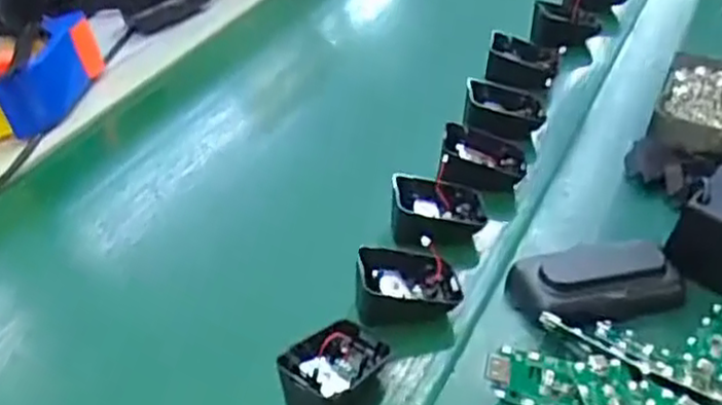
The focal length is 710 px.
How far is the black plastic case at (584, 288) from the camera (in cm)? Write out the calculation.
Opposite edges: (506, 295), (680, 274)
Real size ≈ 11.6 cm
Size in pixels = sqrt((680 - 506)^2 + (295 - 274)^2) = 175 px
Depth = focal length * real size / size in pixels = 710 * 11.6 / 175 = 47.1 cm
